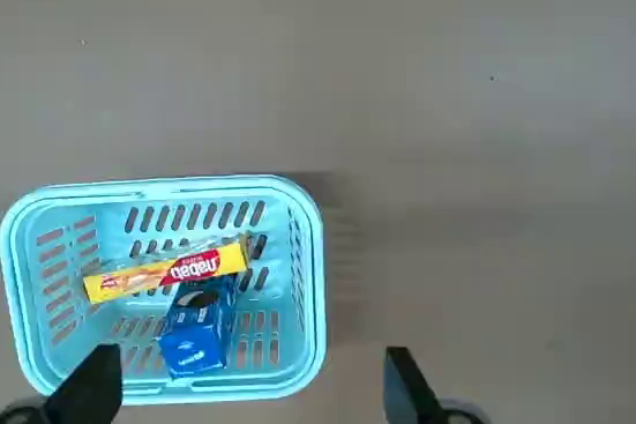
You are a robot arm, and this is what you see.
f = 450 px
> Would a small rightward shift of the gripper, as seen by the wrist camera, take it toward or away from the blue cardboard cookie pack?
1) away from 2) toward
1)
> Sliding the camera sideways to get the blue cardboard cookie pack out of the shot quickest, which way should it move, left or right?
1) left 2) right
2)
